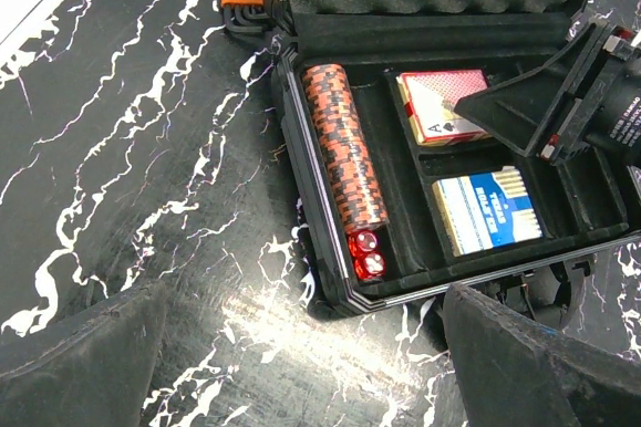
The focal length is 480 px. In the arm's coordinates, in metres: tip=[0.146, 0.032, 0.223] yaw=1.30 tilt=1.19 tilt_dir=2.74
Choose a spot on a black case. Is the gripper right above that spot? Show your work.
Black case: at (382, 42)
Spot straight below the gripper: (213, 340)
Error right in the picture ≈ 0.116 m
Error up in the picture ≈ 0.242 m
Picture right, in the arm's axes = (cos(yaw), sin(yaw)) = (cos(1.30), sin(1.30)) = (0.267, 0.964)
Picture up, in the arm's axes = (-sin(yaw), cos(yaw)) = (-0.964, 0.267)
Move = error right × picture right + error up × picture up = 0.116 × (0.267, 0.964) + 0.242 × (-0.964, 0.267) = (-0.202, 0.176) m
Goal = tip + move = (0.146, 0.032) + (-0.202, 0.176) = (-0.056, 0.208) m
Distance to move = √((-0.202)² + 0.176²) = 0.268 m
Lined up (within 0.02 m)? 0.268 ≥ 0.02, so no
